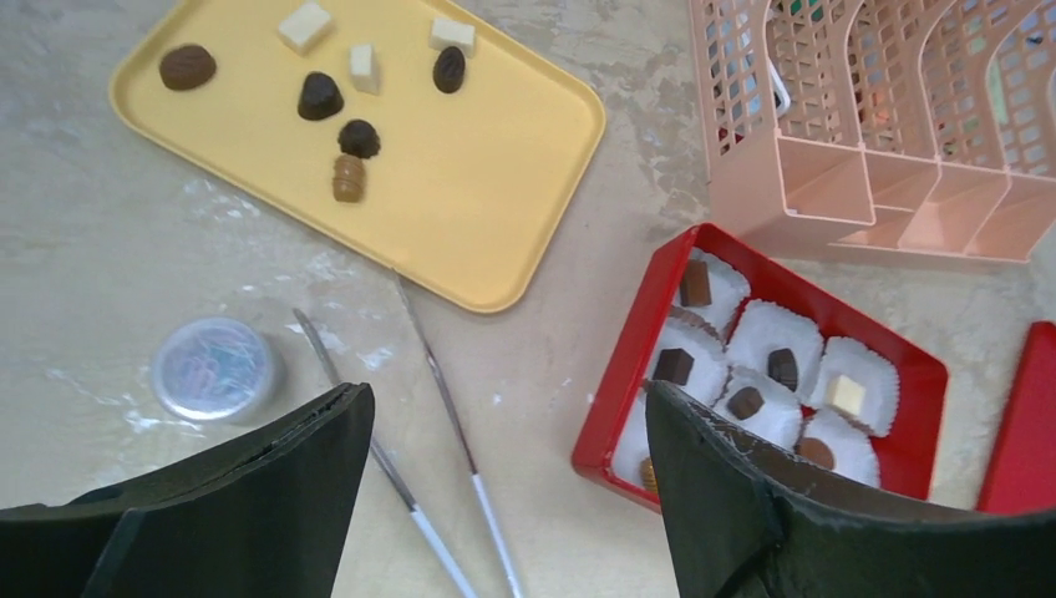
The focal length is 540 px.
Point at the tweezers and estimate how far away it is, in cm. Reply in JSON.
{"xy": [436, 374], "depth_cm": 37.2}
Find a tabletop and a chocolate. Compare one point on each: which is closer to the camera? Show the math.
Tabletop: pixel (100, 249), depth ≈ 33.3 cm
Chocolate: pixel (319, 95), depth ≈ 37.6 cm
Comparison: 33.3 < 37.6
Closer: tabletop
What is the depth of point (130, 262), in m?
0.336
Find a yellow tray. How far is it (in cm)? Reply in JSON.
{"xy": [497, 187], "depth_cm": 41.7}
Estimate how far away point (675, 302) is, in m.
0.432
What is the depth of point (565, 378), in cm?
40.0
